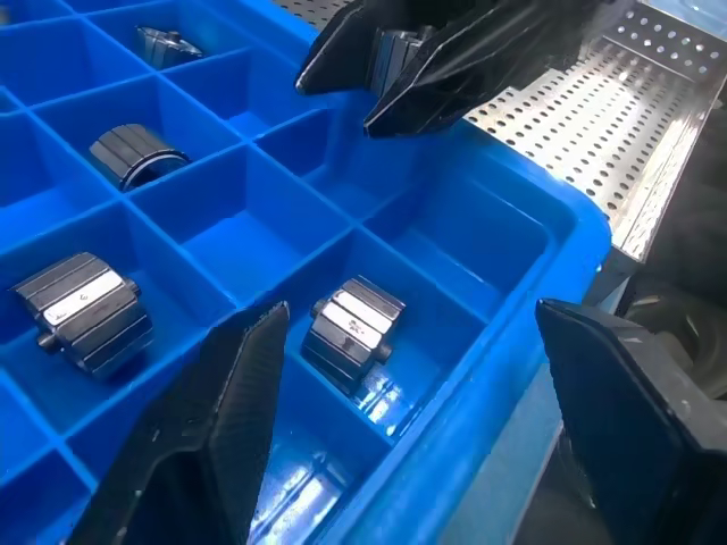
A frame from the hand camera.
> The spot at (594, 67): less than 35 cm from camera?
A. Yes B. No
B. No
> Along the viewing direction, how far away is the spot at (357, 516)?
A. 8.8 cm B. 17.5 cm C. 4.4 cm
A. 8.8 cm
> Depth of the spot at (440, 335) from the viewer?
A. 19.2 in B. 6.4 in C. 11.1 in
B. 6.4 in
